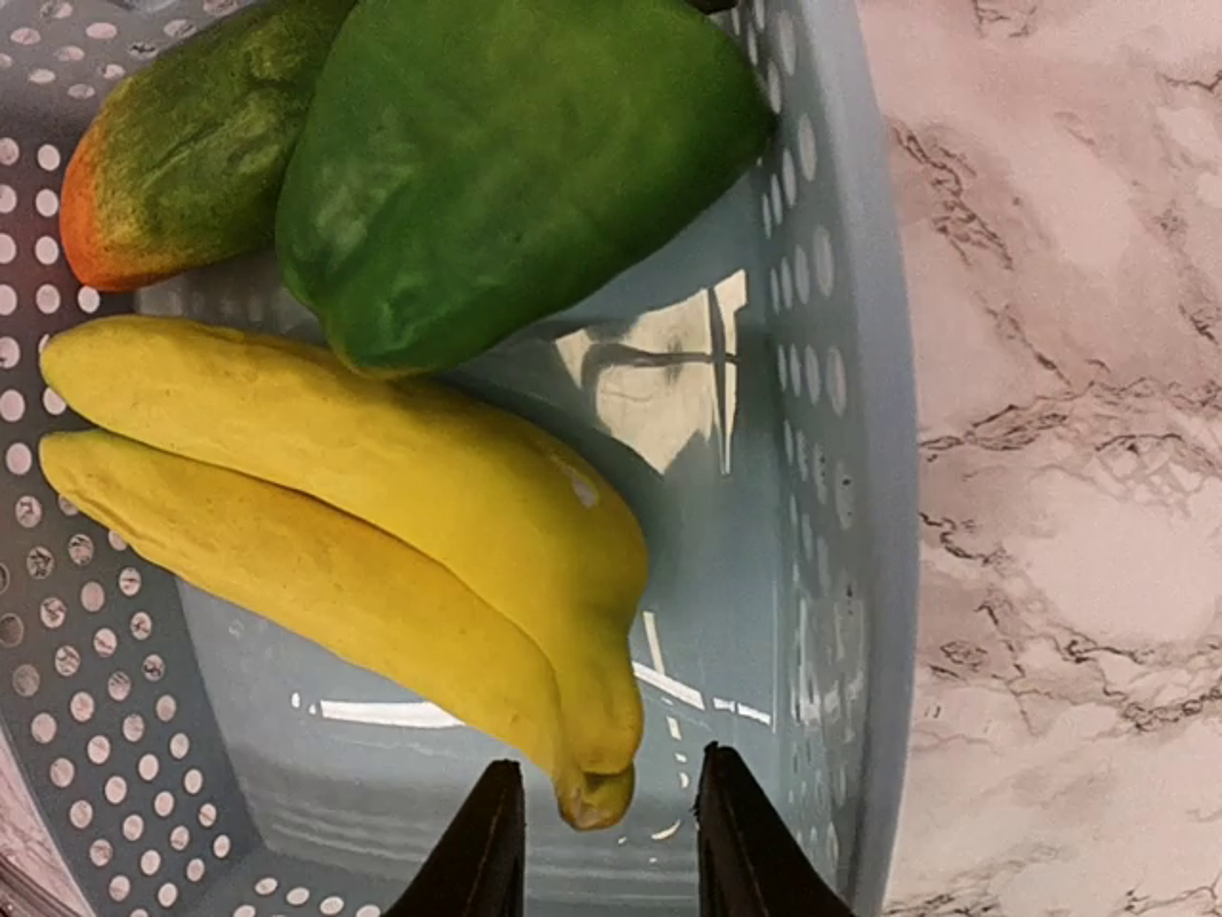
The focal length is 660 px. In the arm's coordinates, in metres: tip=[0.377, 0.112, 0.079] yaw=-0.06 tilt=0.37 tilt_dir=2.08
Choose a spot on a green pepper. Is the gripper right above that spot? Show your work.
Green pepper: at (499, 153)
Where the gripper would land: (625, 719)
Gap right in the picture ≈ -0.014 m
Gap up in the picture ≈ 0.094 m
Picture right, in the arm's axes = (cos(yaw), sin(yaw)) = (cos(-0.06), sin(-0.06)) = (0.998, -0.060)
Picture up, in the arm's axes = (-sin(yaw), cos(yaw)) = (0.060, 0.998)
Move = gap right * picture right + gap up * picture up = -0.014 * (0.998, -0.060) + 0.094 * (0.060, 0.998) = (-0.008, 0.095) m
Goal = tip + move = (0.377, 0.112) + (-0.008, 0.095) = (0.369, 0.207) m
Distance to move = sqrt((-0.008)^2 + 0.095^2) = 0.095 m
Lined up (within 0.02 m)? 0.095 >= 0.02, so no
